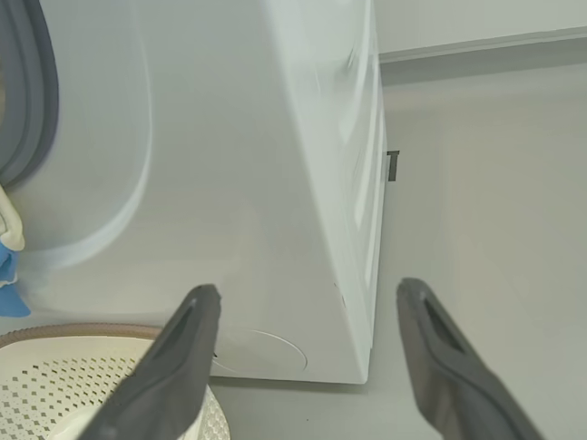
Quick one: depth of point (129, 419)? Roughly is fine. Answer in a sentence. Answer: It's roughly 3 inches from the lens.
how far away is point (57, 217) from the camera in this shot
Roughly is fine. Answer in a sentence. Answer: That's 15 inches.
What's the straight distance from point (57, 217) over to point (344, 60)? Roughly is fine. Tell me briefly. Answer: Looks like 11 inches.
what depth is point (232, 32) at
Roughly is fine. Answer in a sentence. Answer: It's 8 inches away.
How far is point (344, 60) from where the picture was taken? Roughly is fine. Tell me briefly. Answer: Depth: 15 inches.
